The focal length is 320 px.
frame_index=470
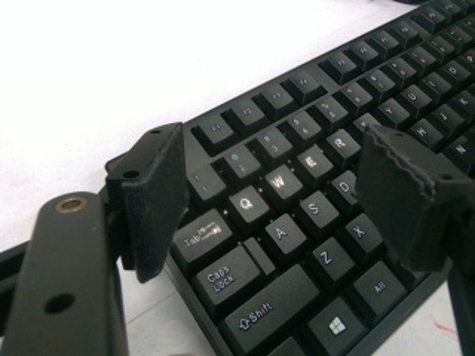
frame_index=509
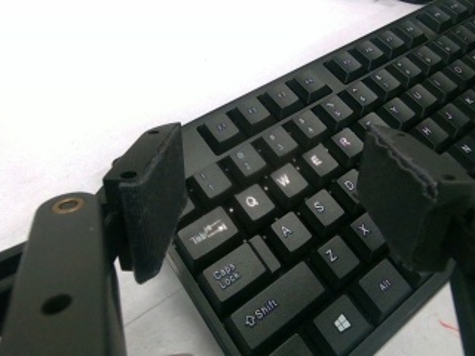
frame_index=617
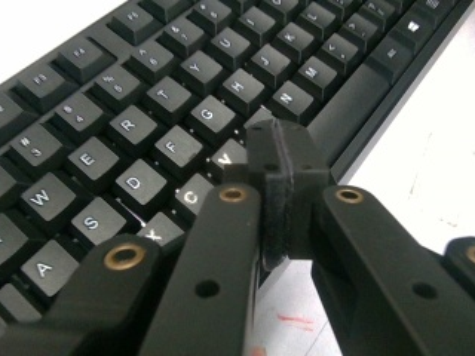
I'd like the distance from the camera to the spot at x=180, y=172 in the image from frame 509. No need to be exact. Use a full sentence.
The camera is separated from the spot at x=180, y=172 in the image from frame 509 by 4 inches.
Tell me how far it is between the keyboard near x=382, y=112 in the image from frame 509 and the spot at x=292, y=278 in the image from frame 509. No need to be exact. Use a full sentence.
The actual distance between the keyboard near x=382, y=112 in the image from frame 509 and the spot at x=292, y=278 in the image from frame 509 is close to 4 inches.
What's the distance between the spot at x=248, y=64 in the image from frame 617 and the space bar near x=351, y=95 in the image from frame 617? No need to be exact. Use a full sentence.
As the crow flies, the spot at x=248, y=64 in the image from frame 617 to the space bar near x=351, y=95 in the image from frame 617 is 2 inches.
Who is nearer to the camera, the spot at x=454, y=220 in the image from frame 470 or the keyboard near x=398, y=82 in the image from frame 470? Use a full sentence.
Comparing the spot at x=454, y=220 in the image from frame 470 and the keyboard near x=398, y=82 in the image from frame 470, the smaller distance from the camera belongs to the spot at x=454, y=220 in the image from frame 470.
